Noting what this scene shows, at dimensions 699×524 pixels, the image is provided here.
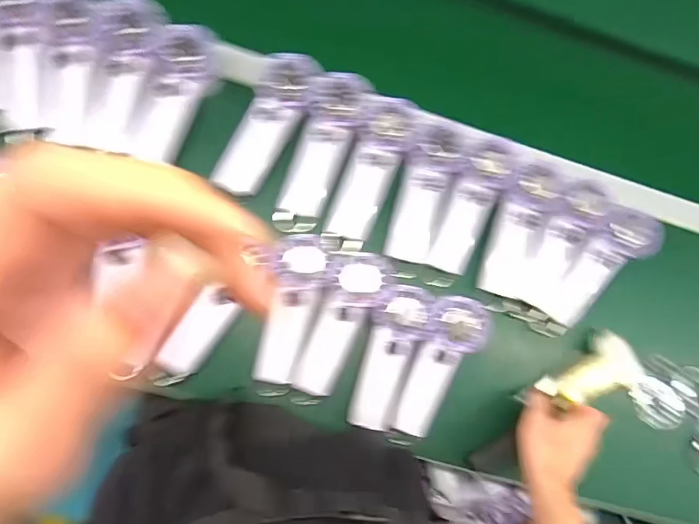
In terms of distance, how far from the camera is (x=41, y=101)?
1.915 feet

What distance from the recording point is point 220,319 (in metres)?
0.579

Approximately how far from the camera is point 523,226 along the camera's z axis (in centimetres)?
62.9

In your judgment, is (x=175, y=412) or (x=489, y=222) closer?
(x=175, y=412)

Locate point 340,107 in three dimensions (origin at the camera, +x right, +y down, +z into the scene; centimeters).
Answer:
(-1.1, -18.5, 58.1)

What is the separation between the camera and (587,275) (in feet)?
2.079

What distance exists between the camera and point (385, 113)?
0.580 m

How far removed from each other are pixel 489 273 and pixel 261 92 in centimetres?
36.5

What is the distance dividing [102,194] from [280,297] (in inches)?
18.78

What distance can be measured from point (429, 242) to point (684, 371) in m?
0.418

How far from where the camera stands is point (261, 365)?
1.910 feet

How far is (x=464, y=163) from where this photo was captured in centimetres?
60.1

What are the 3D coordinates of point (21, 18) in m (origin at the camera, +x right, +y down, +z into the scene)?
(-0.376, -0.279, 0.557)

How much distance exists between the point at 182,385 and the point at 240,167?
0.268 m

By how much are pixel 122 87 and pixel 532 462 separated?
0.639 m

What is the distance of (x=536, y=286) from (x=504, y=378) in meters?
0.194

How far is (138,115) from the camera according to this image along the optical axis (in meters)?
0.588

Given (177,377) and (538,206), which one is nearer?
(177,377)

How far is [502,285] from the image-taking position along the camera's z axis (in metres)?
0.634

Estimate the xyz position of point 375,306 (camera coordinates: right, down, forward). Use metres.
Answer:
(0.031, 0.052, 0.573)

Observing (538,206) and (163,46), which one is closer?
(163,46)
